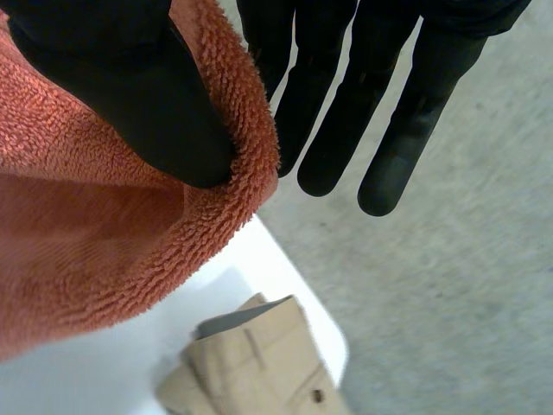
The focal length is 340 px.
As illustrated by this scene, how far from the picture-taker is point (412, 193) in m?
0.61

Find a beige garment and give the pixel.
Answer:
(251, 362)

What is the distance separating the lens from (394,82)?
1.924 feet

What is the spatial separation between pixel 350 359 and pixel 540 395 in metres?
0.33

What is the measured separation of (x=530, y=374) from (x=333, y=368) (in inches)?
13.68

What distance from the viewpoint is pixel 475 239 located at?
0.59m

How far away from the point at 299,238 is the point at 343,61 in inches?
13.81

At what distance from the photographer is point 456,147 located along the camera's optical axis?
572mm

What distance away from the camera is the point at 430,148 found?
0.59 meters

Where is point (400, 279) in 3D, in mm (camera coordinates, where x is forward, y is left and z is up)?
(651, -243, -144)

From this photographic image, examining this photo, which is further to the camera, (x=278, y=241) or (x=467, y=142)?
(x=278, y=241)

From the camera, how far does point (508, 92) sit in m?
0.53

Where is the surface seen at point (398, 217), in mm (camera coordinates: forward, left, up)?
(630, -232, -24)

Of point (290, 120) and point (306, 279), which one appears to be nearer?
point (290, 120)

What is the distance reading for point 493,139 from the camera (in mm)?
549

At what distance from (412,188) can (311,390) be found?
14.99 inches

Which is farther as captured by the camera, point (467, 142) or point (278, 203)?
point (278, 203)

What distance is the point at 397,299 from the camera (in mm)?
661
